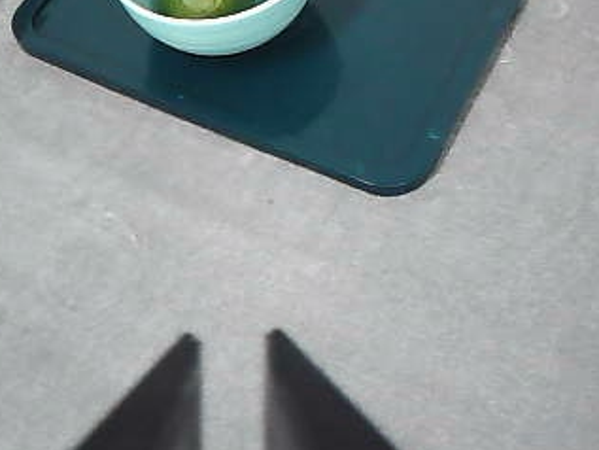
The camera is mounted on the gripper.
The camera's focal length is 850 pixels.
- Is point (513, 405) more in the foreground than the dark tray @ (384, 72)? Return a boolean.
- true
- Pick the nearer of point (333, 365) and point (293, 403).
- point (293, 403)
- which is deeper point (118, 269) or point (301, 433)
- point (118, 269)
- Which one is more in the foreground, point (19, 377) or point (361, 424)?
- point (361, 424)
